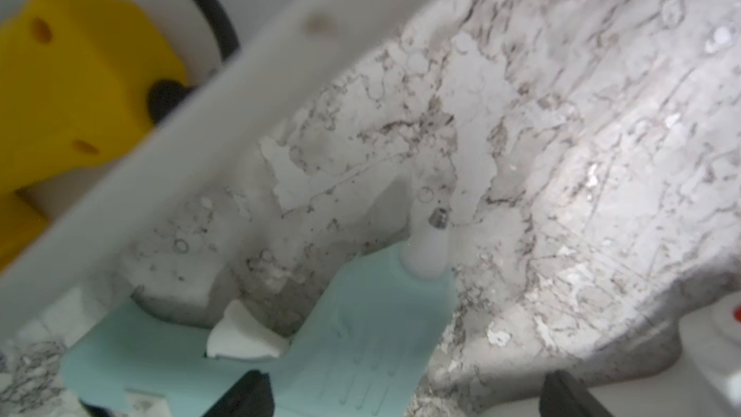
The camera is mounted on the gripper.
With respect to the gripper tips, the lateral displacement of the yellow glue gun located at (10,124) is 0.08 m to the left.
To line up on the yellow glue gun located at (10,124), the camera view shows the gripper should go up.
